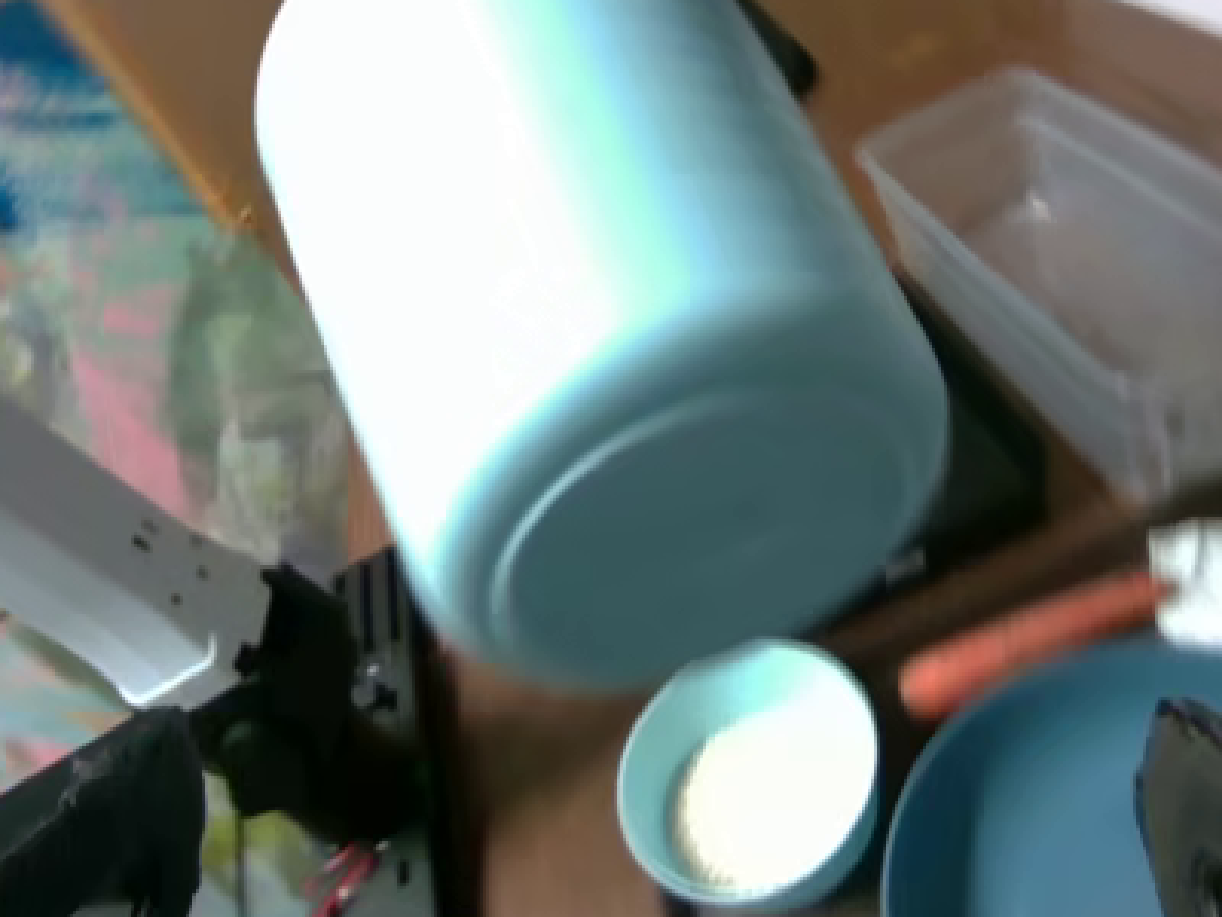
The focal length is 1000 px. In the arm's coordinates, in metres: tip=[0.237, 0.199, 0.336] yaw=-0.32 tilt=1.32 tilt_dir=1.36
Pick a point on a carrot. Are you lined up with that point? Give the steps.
Carrot: at (1107, 603)
Where the gripper would land, going straight down: below the image
Error right in the image ≈ 0.073 m
Error up in the image ≈ 0.247 m
Image right, in the arm's axes = (cos(yaw), sin(yaw)) = (cos(-0.32), sin(-0.32)) = (0.949, -0.315)
Image up, in the arm's axes = (-sin(yaw), cos(yaw)) = (0.315, 0.949)
Move = error right × image right + error up × image up = 0.073 × (0.949, -0.315) + 0.247 × (0.315, 0.949) = (0.147, 0.211) m
New position = tip + move = (0.237, 0.199) + (0.147, 0.211) = (0.384, 0.410) m
Distance to move = √(0.147² + 0.211²) = 0.257 m
Lined up (within 0.02 m)? 0.257 ≥ 0.02, so no
